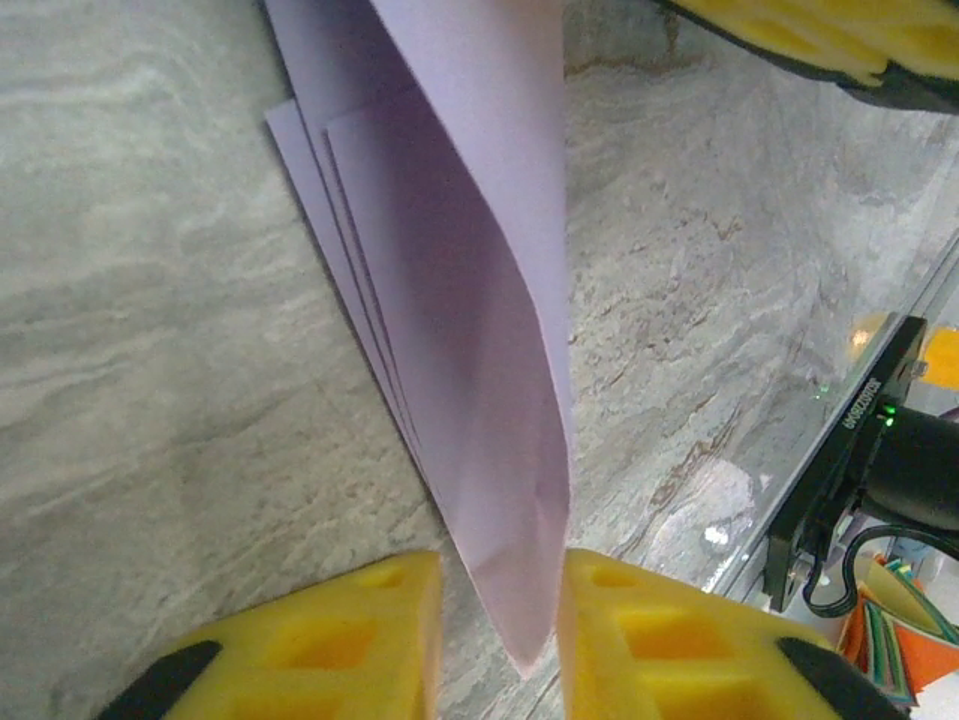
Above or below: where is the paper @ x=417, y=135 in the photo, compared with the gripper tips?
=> above
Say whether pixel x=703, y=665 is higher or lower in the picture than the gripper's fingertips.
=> lower
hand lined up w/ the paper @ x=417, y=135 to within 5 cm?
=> no
